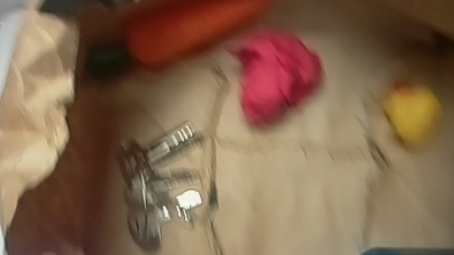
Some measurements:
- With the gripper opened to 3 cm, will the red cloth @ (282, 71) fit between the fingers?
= No
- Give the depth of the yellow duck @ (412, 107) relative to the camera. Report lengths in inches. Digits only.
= 8.8
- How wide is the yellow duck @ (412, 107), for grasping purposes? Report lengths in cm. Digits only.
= 2.9
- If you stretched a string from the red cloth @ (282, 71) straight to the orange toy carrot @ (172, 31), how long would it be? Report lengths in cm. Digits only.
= 7.5
